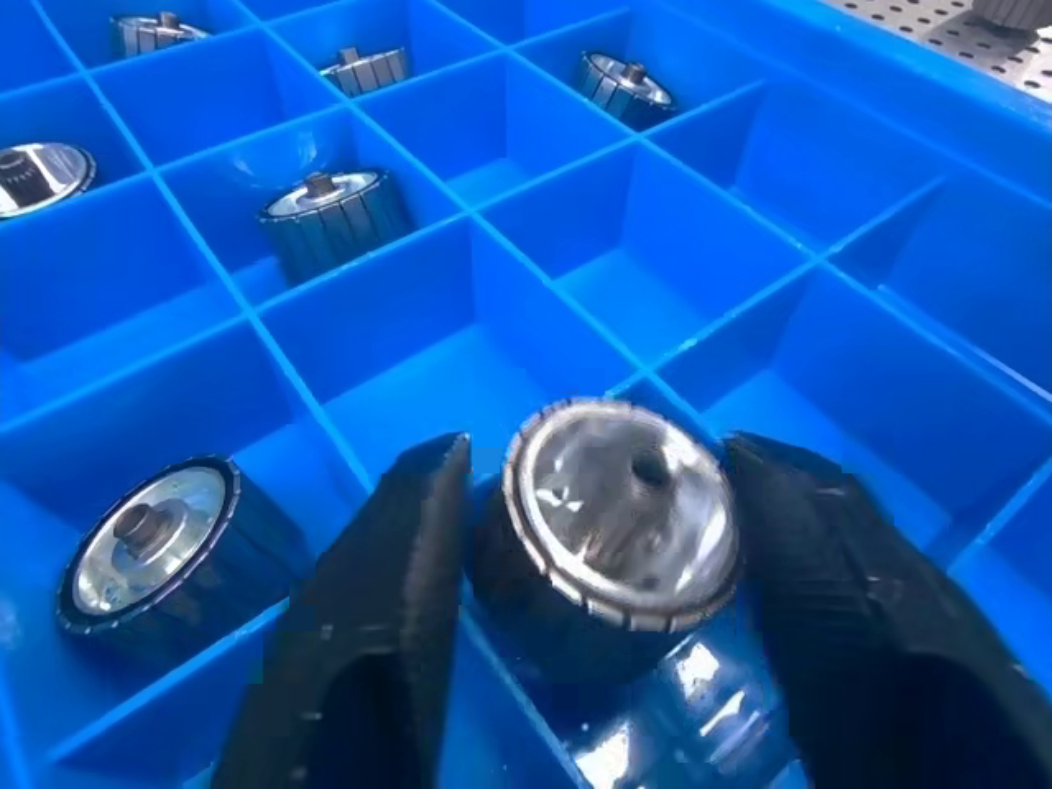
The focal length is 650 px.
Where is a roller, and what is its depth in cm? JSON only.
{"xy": [617, 518], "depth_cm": 9.1}
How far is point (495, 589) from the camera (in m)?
0.097
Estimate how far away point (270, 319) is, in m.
0.131
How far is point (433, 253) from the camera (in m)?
0.148
